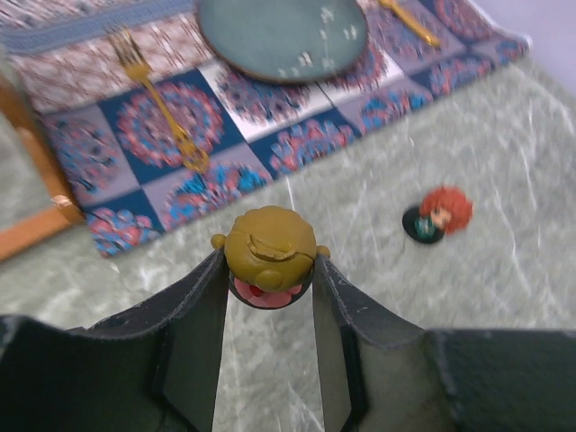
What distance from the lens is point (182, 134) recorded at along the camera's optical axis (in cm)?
36.9

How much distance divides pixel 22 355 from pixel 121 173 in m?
0.342

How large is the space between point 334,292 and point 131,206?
278 mm

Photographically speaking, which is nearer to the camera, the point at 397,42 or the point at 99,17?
the point at 99,17

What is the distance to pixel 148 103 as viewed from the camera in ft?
1.249

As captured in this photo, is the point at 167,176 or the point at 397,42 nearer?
the point at 167,176

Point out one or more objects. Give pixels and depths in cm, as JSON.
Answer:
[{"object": "mustard-haired figurine", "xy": [268, 247], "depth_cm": 12.7}]

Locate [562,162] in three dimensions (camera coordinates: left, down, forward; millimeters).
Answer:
(-337, -68, 425)

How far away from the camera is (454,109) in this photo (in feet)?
1.435

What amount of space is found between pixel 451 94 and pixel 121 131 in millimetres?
397

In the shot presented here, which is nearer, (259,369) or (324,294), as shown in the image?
(324,294)

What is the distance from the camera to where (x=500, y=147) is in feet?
1.384

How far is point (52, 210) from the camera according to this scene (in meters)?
0.291

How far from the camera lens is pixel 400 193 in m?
0.376

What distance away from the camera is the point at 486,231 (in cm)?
37.1

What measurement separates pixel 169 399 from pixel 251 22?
467 mm

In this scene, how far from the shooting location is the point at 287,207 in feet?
1.158

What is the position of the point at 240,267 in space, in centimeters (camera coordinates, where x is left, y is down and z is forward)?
(1.7, 1.8, 13.0)
